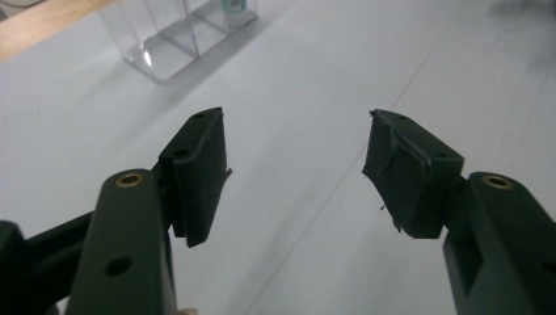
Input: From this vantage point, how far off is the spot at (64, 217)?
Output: I'd estimate 18 cm.
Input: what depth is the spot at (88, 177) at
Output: 19 cm or so.
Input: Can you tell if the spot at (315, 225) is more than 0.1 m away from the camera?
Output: Yep
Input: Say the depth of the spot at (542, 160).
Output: Estimated at 20 cm.
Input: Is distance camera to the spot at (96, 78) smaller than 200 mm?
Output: Nope
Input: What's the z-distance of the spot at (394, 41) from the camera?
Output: It's about 27 cm away.
